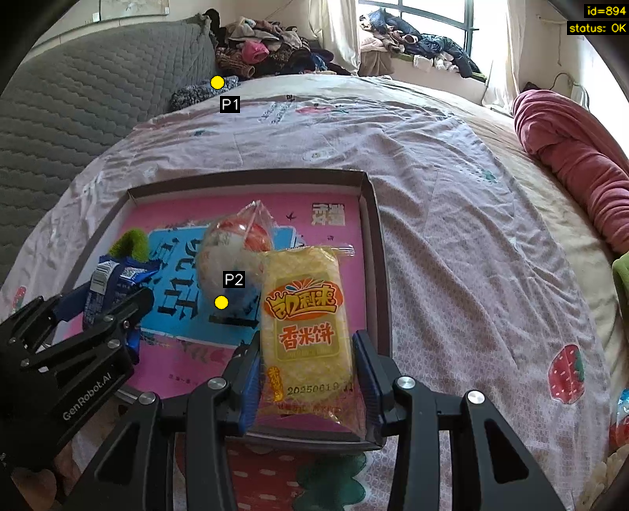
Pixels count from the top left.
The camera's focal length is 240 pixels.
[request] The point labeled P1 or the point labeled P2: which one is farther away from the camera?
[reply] point labeled P1
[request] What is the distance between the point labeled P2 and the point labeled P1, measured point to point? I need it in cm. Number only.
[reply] 122.5
